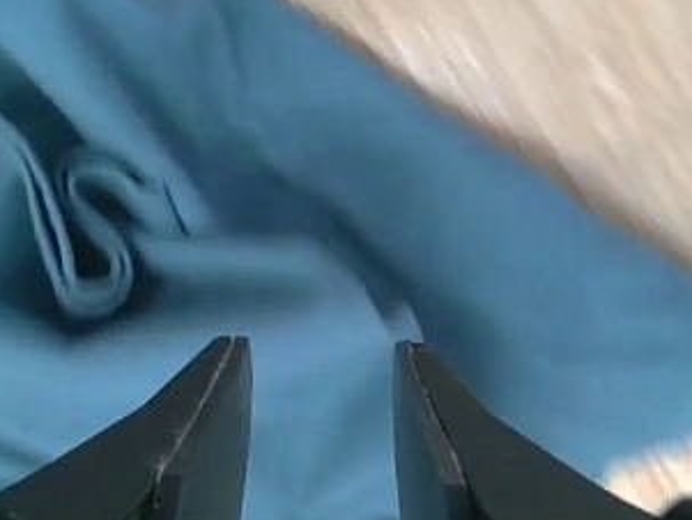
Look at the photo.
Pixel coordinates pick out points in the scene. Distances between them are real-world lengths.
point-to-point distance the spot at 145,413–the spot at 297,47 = 14.7 centimetres
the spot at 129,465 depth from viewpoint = 8.9 centimetres
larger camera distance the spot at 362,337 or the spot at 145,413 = the spot at 362,337
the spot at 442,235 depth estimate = 25.6 centimetres
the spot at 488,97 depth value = 25.0 centimetres
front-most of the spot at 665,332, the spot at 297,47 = the spot at 297,47
